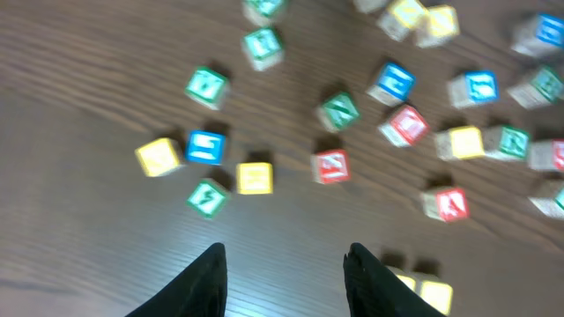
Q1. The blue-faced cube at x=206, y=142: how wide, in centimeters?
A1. 3.6 centimeters.

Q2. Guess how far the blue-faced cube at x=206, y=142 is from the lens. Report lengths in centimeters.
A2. 28.2 centimeters.

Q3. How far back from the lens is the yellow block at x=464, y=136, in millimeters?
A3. 300 millimeters.

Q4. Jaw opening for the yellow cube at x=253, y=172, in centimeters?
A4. 3.4 centimeters.

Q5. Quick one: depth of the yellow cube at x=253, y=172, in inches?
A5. 11.2 inches.

